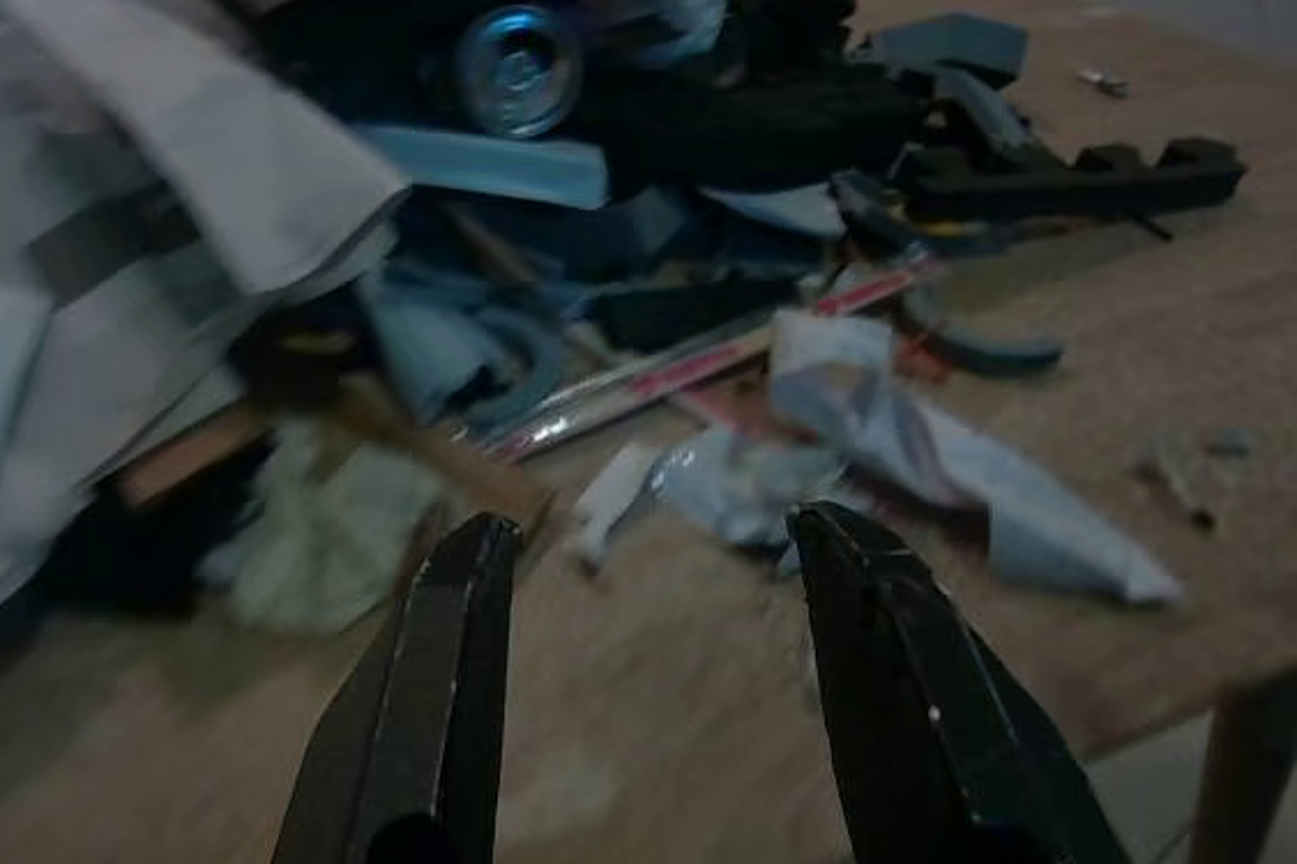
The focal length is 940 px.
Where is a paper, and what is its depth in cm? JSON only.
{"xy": [832, 385], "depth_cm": 31.8}
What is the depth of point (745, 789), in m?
0.240
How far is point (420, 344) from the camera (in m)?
0.354
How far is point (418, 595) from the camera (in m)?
0.089
